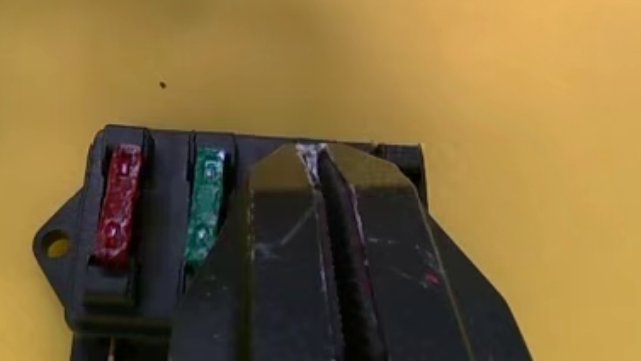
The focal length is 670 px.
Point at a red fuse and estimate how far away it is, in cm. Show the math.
Position in the image: (124, 171)
Edges: (109, 268), (126, 145)
Apparent size = sqrt((126 - 109)^2 + (268 - 145)^2) = 124 px
True size: about 2.5 cm
Distance = focal length * true size / apparent size = 670 * 2.5 / 124 = 13.5 cm
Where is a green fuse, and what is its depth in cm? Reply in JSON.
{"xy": [208, 193], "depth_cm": 13.1}
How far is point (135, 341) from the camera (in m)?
0.129
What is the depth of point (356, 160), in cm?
8.6
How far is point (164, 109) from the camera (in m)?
0.162
